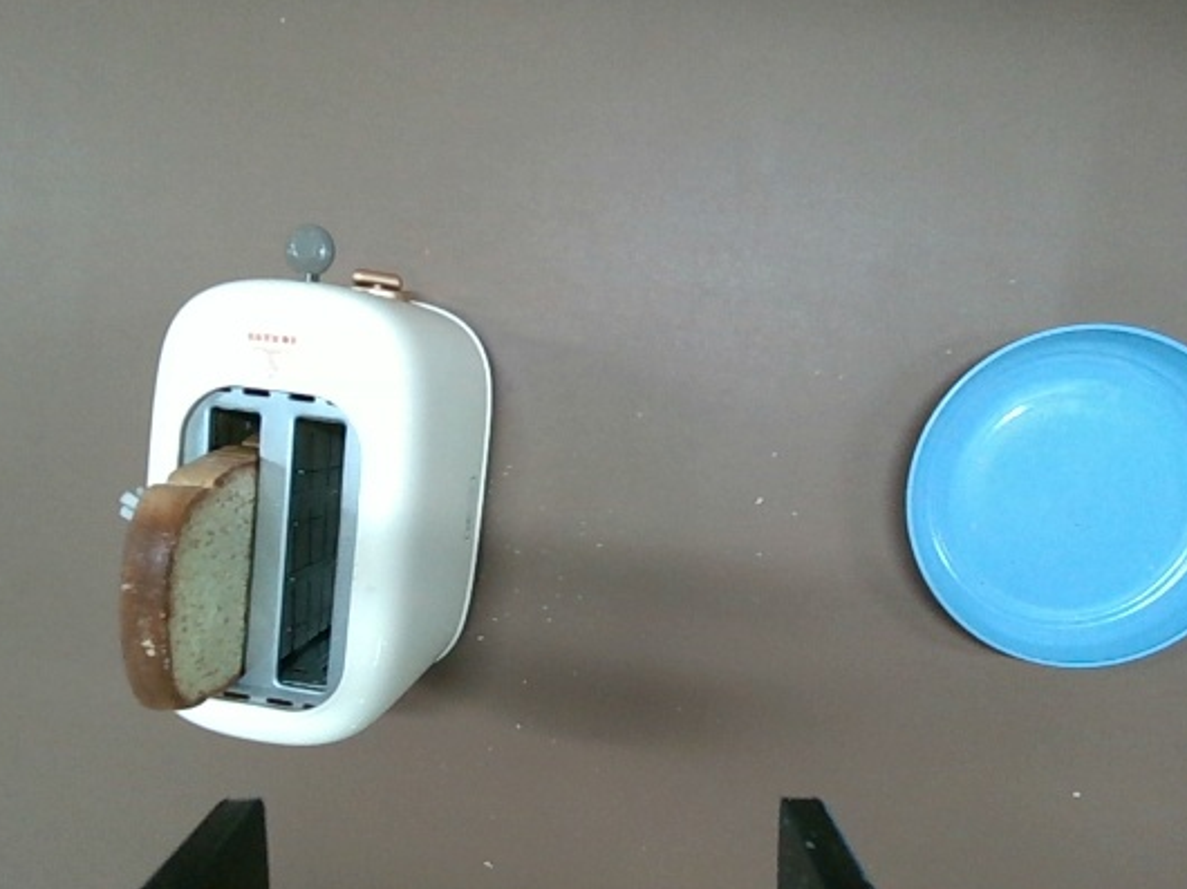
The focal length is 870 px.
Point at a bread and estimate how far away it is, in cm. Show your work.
Position in the image: (193, 525)
Opposite edges: (176, 707), (194, 462)
Apparent size = sqrt((194 - 176)^2 + (707 - 462)^2) = 246 px
Real size ≈ 10.2 cm
Distance = focal length * real size / apparent size = 870 * 10.2 / 246 = 36.1 cm
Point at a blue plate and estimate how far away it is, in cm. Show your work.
Position in the image: (1089, 489)
Opposite edges: (1088, 325), (1088, 666)
Apparent size = 666 - 325 = 341 px
Real size ≈ 19.8 cm
Distance = focal length * real size / apparent size = 870 * 19.8 / 341 = 50.5 cm
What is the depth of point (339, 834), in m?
0.591
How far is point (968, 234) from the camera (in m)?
0.503
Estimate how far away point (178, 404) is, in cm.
39.5
